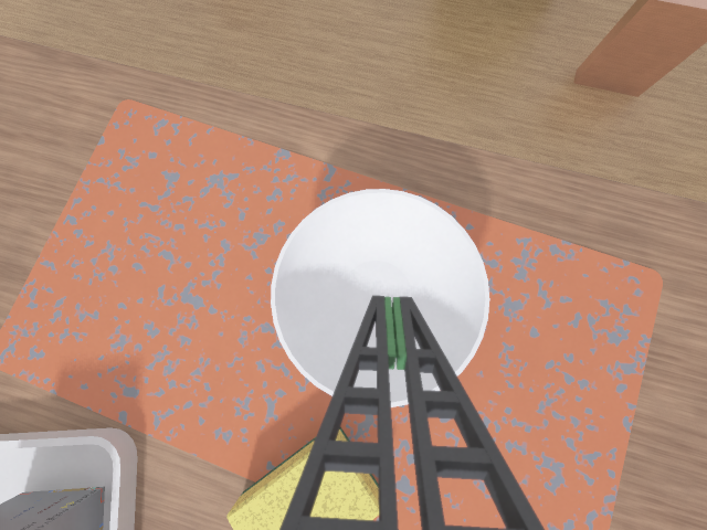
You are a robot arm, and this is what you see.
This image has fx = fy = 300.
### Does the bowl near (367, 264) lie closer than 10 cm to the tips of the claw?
No

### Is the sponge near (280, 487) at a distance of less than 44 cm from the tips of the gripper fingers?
Yes

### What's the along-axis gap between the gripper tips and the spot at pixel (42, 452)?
Roughly 2.8 cm

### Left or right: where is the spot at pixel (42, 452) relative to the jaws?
Left

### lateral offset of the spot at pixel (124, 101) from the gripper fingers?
Left 25.7 cm

